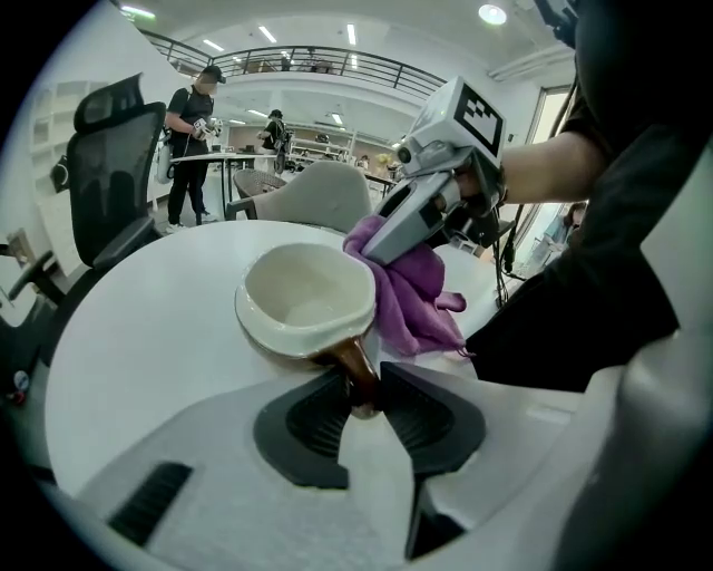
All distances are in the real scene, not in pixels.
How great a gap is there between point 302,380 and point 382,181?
2.144 metres

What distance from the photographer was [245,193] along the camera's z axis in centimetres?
61.0

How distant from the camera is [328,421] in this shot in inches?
2.96

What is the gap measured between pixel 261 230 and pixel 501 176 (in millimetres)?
324

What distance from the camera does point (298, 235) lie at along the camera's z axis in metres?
0.274

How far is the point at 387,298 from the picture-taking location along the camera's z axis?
135 mm

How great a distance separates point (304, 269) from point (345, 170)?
59.8cm

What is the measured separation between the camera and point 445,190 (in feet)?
0.361

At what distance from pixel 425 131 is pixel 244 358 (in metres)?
0.249

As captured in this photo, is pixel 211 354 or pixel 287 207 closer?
pixel 211 354

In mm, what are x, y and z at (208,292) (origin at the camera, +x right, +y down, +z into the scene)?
(-164, 10, 145)

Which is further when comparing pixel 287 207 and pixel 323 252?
pixel 287 207

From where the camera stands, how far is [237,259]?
194 mm

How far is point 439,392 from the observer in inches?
2.58

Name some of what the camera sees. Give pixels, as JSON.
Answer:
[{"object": "standing person", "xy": [188, 128]}]

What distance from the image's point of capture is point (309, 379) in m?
0.079

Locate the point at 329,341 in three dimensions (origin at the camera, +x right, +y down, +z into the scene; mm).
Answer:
(-19, 36, 98)

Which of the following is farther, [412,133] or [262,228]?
[262,228]
